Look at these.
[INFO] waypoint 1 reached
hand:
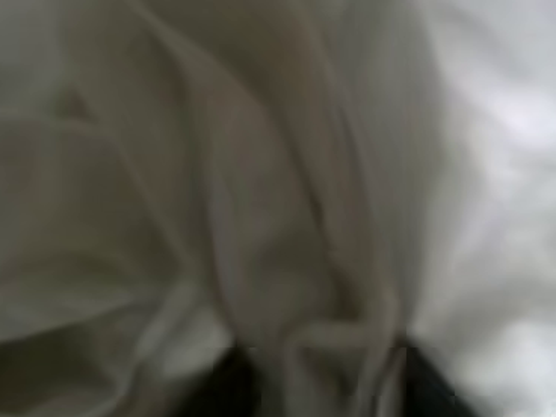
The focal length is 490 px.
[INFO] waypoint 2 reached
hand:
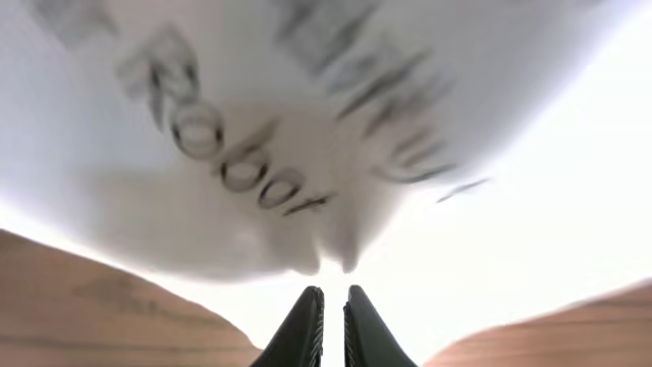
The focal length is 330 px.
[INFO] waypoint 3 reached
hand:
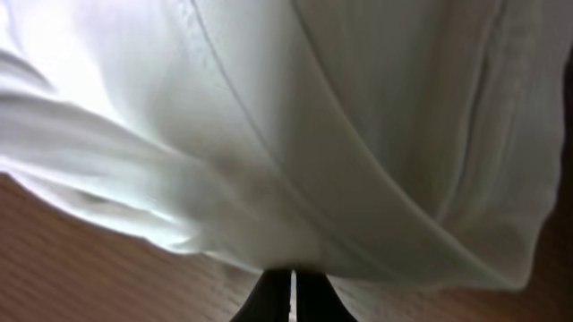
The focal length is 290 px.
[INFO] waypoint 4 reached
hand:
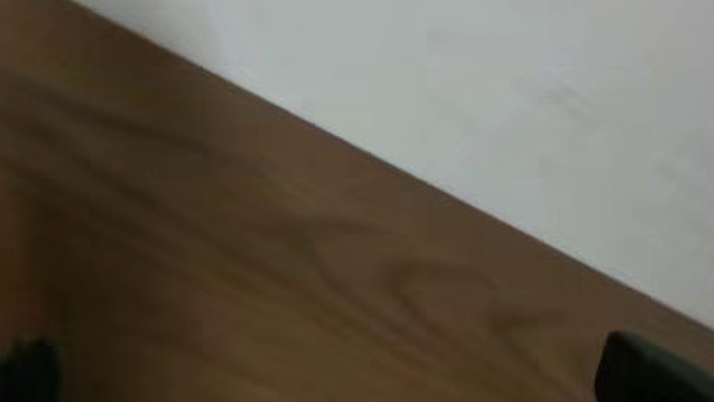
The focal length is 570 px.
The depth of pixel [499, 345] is 19.0 inches.
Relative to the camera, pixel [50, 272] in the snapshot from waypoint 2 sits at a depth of 5.3 inches.
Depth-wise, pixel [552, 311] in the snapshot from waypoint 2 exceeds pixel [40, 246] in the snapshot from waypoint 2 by 1.4 inches.
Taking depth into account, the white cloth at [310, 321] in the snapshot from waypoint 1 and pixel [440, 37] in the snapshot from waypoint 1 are 3.0 inches apart.
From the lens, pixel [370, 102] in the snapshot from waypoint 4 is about 17.5 inches away.
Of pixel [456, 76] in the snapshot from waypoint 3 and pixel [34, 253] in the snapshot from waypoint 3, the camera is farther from pixel [34, 253] in the snapshot from waypoint 3.
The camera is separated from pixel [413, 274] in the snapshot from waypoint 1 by 5.0 inches.
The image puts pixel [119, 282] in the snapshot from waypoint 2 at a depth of 5.5 inches.
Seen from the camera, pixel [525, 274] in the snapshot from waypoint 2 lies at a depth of 5.9 inches.
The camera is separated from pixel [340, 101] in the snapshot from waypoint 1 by 4.5 inches.
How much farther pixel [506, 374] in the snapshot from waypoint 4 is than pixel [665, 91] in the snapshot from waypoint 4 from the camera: 3.0 inches.
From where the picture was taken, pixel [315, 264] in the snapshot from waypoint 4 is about 16.5 inches away.
